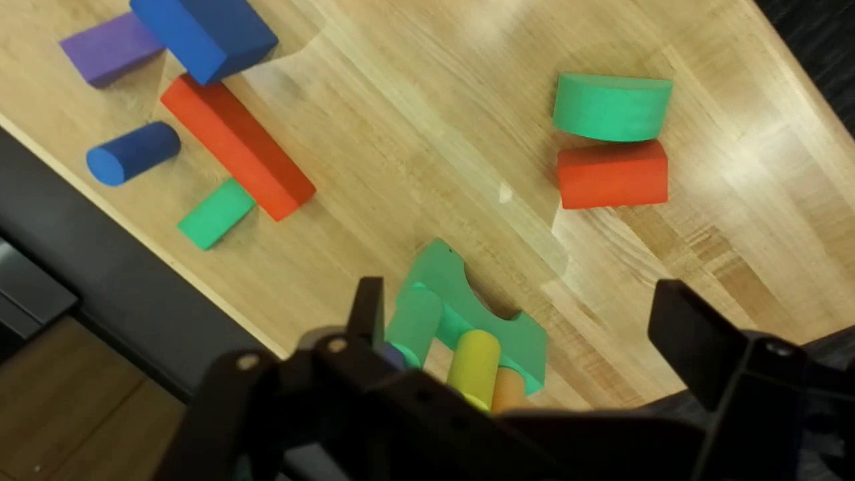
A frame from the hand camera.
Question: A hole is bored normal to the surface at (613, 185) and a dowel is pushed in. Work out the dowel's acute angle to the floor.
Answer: about 90°

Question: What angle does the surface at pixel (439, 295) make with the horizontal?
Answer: about 84°

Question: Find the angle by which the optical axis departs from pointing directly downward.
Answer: about 34°

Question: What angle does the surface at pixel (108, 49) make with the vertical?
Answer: about 44°

